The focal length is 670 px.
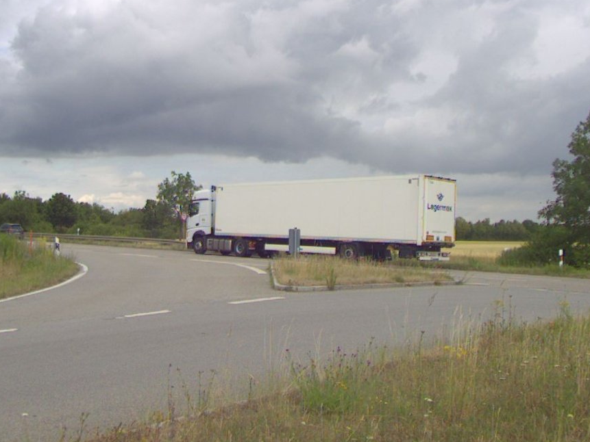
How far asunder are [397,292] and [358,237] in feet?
55.6

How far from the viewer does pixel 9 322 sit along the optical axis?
954cm

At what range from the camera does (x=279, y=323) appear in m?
9.83

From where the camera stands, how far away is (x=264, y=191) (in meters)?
36.1

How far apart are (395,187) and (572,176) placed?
10019 mm

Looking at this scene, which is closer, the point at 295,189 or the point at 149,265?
the point at 149,265

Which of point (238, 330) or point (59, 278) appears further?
point (59, 278)

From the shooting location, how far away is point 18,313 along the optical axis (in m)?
10.5

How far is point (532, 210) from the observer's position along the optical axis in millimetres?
38770

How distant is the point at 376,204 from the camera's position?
31.4 metres

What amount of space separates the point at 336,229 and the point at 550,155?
14304 millimetres

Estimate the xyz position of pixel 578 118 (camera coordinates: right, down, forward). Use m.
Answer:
(14.60, -5.21, 38.20)

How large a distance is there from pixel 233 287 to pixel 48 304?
179 inches

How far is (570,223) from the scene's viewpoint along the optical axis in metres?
36.7

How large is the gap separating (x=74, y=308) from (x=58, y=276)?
697 centimetres

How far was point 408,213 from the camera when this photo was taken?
30.2 metres

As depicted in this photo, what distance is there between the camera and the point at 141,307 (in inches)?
448

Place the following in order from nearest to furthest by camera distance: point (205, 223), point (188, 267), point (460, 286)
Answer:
point (460, 286) < point (188, 267) < point (205, 223)

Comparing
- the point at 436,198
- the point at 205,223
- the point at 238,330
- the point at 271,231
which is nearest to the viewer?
the point at 238,330

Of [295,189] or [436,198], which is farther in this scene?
[295,189]

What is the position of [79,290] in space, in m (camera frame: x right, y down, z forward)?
(-4.71, 1.46, 14.20)

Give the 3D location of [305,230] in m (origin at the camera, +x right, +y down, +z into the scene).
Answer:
(0.43, 0.47, 34.20)

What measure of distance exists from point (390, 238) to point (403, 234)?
1.97 feet
